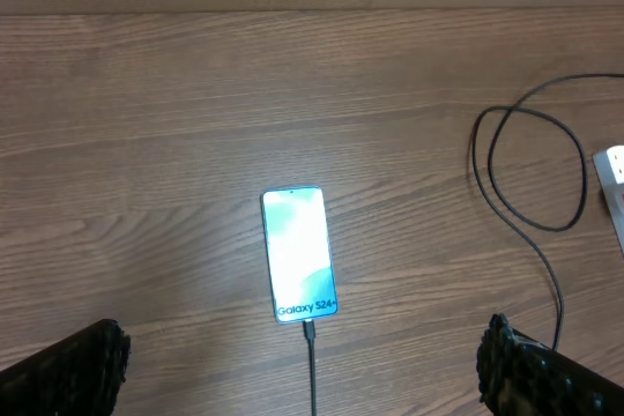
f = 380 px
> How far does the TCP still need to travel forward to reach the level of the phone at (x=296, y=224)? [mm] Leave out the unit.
333
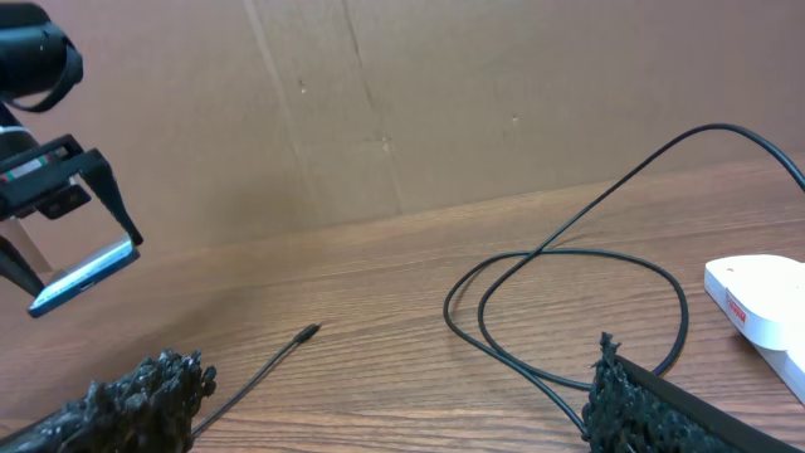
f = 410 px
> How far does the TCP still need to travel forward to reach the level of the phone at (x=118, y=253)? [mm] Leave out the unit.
196
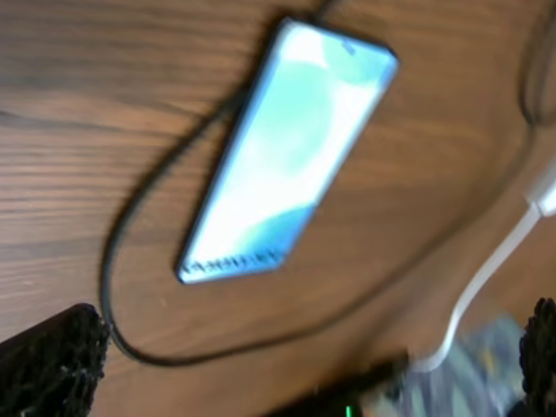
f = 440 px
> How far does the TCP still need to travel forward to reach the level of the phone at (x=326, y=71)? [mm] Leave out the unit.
130
